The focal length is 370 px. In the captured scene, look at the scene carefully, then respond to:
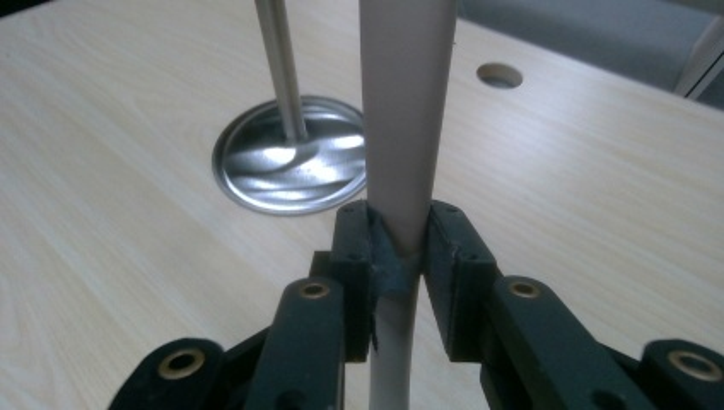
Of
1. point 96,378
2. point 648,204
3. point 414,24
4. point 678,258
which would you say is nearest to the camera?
point 414,24

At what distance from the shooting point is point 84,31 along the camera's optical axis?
1.462ft

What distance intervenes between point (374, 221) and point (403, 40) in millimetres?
43

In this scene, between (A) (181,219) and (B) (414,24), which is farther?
(A) (181,219)

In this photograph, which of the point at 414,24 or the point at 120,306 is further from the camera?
the point at 120,306

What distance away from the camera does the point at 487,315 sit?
0.242 feet

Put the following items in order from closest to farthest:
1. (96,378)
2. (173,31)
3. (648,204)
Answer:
1. (96,378)
2. (648,204)
3. (173,31)

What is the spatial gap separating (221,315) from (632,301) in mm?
272

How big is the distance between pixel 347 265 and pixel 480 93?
35.4 centimetres

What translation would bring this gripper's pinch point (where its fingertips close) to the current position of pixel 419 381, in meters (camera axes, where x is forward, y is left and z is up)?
(0.105, -0.025, -0.097)

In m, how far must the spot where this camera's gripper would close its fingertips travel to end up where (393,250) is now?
0.019

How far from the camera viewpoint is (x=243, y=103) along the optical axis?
1.203ft

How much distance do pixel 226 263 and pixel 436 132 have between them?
0.727 ft

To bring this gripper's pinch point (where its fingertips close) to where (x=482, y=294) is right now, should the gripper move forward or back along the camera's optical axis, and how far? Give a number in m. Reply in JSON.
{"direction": "back", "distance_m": 0.038}

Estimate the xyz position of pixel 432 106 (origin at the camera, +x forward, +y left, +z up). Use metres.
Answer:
(0.074, -0.014, 0.019)

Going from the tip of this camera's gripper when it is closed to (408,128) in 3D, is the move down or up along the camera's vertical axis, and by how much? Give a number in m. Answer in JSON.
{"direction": "up", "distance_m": 0.022}

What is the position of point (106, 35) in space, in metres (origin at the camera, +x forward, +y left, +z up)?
(0.441, 0.305, 0.203)

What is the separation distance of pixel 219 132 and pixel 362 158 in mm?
137

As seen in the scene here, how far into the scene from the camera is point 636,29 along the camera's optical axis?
1.897 m

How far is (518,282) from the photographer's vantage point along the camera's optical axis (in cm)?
7.2

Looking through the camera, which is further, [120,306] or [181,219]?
[181,219]

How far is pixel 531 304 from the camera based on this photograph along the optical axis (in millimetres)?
66

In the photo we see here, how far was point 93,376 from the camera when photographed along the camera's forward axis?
0.713ft

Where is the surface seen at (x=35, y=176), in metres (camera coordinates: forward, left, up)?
(0.309, 0.273, 0.023)

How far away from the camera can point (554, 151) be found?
32.9 centimetres

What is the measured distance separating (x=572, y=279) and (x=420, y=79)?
0.242 meters

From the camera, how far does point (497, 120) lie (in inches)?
13.90
